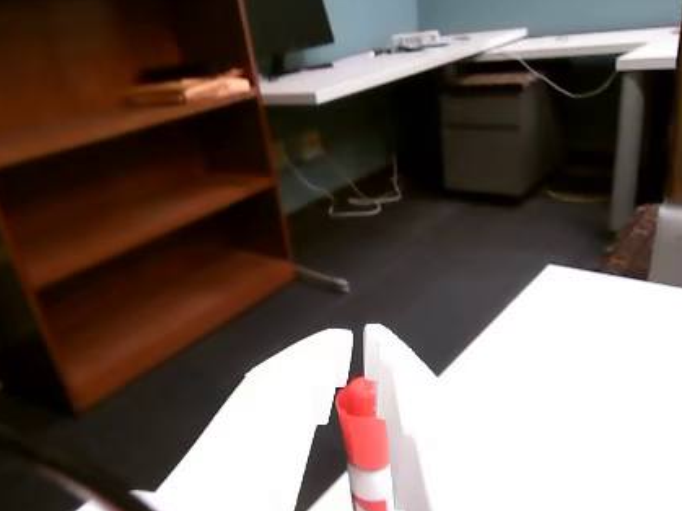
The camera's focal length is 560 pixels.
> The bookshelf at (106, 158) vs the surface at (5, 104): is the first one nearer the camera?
no
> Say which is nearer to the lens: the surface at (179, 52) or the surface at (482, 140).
The surface at (179, 52) is closest.
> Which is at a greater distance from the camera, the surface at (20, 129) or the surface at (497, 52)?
The surface at (497, 52) is the more distant one.
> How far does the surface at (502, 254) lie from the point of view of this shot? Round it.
About 6 ft.
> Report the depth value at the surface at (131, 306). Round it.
5 ft or so.
